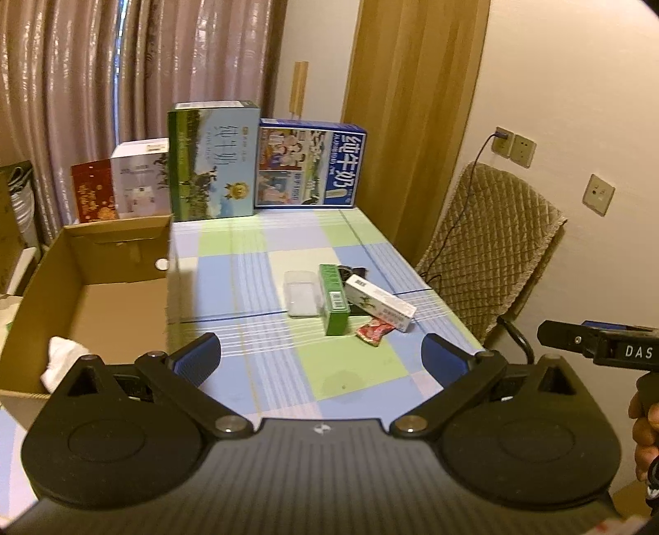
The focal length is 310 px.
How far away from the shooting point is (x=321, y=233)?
0.73 meters

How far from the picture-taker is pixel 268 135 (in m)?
0.69

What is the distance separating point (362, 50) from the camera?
0.70 m

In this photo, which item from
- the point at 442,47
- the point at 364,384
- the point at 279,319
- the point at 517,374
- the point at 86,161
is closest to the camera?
the point at 517,374

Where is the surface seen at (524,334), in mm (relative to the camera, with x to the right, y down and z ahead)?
(684, 246, 852)

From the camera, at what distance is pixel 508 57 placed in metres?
0.71

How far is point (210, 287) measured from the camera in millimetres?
527

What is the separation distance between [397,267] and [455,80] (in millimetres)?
719

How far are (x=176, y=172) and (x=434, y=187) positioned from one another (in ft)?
2.94

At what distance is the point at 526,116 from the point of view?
0.73 metres

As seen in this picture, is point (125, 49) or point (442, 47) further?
point (125, 49)

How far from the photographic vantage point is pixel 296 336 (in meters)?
0.47

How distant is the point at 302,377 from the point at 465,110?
1.04 m

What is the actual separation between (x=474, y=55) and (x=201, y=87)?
1.20m

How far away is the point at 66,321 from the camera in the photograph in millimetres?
364

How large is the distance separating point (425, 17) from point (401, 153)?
0.48 meters

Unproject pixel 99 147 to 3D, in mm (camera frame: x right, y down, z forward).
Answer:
(-1146, -588, 1200)

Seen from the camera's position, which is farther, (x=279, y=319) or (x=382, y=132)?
(x=382, y=132)

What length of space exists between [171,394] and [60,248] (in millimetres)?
495

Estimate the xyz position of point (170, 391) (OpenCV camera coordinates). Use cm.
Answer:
(-4.1, 3.5, 7.0)

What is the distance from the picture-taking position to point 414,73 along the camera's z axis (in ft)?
2.58

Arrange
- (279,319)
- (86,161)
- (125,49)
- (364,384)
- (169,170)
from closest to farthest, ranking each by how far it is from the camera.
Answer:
(364,384) < (279,319) < (169,170) < (125,49) < (86,161)

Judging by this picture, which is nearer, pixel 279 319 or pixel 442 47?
pixel 279 319
